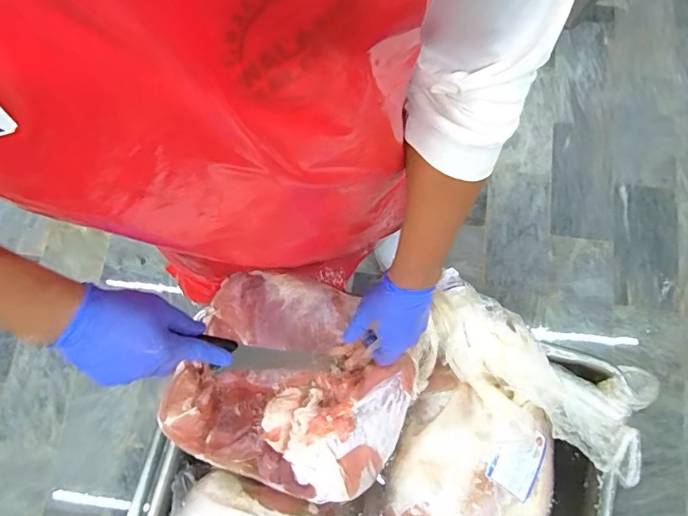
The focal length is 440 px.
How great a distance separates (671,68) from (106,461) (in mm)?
2200

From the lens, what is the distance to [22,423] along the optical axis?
1.338m

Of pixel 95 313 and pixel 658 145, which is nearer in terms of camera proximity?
pixel 95 313

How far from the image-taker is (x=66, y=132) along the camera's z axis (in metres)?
0.197

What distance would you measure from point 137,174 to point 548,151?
146.7cm

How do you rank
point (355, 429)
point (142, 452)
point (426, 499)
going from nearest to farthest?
point (355, 429) → point (426, 499) → point (142, 452)

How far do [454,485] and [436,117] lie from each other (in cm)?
53.2

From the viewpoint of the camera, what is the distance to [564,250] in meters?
1.363

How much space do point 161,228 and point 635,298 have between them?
1.422m

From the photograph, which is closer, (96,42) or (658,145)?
(96,42)

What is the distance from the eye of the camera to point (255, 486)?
681 mm

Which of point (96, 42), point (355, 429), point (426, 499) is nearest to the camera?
point (96, 42)

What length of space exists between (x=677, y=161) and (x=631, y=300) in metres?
0.482

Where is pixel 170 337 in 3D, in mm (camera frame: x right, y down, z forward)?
(-173, 79, 450)

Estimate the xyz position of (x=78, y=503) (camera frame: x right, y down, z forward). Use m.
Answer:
(-0.758, 0.702, 1.309)

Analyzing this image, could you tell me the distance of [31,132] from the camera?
19.2 centimetres

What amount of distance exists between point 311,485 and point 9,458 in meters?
1.200

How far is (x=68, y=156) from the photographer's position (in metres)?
0.210

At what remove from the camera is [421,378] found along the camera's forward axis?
664mm

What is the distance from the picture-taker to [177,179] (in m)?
0.248

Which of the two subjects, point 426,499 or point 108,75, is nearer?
point 108,75

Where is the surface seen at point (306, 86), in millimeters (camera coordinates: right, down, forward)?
(-18, -85, 217)

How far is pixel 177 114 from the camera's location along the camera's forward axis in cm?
20.4
